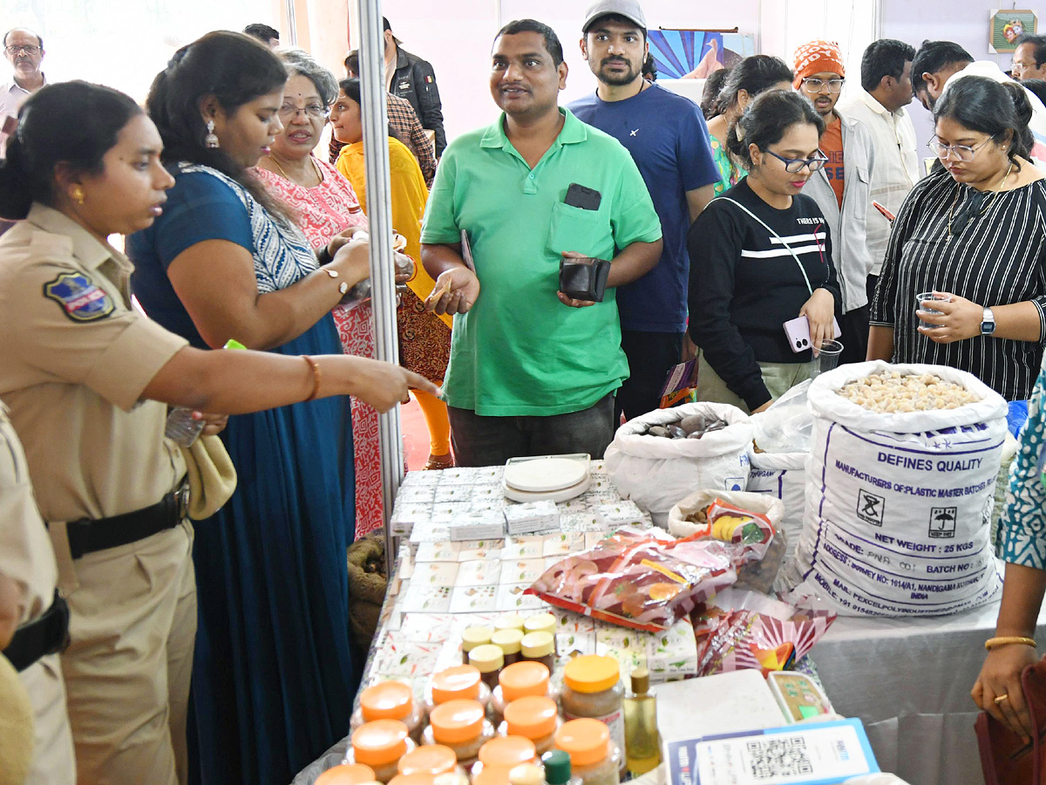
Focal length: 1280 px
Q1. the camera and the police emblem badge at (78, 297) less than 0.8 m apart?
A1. No

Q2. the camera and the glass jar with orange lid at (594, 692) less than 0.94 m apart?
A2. No

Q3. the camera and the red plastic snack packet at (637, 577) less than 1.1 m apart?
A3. No

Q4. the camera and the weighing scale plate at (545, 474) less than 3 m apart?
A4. Yes

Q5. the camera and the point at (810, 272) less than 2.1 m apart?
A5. No

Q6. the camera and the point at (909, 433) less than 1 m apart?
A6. No

